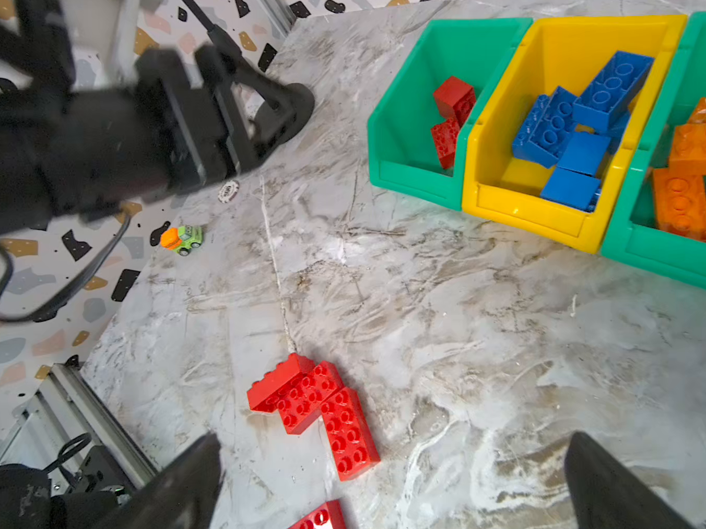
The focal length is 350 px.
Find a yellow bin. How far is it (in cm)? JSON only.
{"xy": [566, 48], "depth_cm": 33.2}
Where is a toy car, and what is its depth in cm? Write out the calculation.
Pixel: (183, 237)
Edge pixels: (160, 240), (202, 240)
Size in pixels = 202 - 160 = 42 px
True size ≈ 6.0 cm
Depth = focal length · true size / size in pixels = 350 · 6.0 / 42 = 50.0 cm
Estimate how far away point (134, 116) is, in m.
0.184
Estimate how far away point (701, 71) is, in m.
0.285
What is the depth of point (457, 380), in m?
0.305
